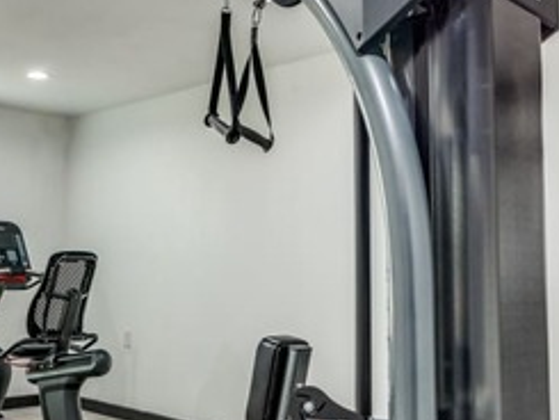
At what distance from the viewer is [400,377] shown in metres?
1.12

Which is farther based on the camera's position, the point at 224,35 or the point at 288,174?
the point at 288,174

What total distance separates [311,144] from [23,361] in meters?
2.13

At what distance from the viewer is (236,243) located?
4.43 metres

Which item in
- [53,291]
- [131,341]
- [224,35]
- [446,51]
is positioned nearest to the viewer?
[446,51]

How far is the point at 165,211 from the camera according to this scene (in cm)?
492

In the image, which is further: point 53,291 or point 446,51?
point 53,291

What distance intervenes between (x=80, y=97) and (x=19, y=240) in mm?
1152

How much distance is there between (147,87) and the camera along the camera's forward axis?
4800 mm

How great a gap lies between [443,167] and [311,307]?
2777 millimetres

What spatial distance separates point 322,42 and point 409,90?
2.70 meters

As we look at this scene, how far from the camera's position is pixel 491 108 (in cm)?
131

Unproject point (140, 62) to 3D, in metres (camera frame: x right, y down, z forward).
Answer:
(-0.85, -0.86, 4.21)

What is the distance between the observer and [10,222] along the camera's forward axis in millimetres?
4794

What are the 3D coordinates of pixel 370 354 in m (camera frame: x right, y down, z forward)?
(0.16, 0.27, 1.28)

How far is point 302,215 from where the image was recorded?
4.11 meters

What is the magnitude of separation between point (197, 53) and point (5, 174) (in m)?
2.10

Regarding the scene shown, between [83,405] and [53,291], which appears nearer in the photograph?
[53,291]

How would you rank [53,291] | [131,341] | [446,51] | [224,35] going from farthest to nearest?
1. [131,341]
2. [53,291]
3. [224,35]
4. [446,51]

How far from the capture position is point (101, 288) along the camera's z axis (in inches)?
209

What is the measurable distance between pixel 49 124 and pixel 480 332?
4.96m

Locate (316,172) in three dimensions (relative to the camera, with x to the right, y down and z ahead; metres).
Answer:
(0.19, -0.20, 4.08)

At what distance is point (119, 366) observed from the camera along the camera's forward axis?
5065mm
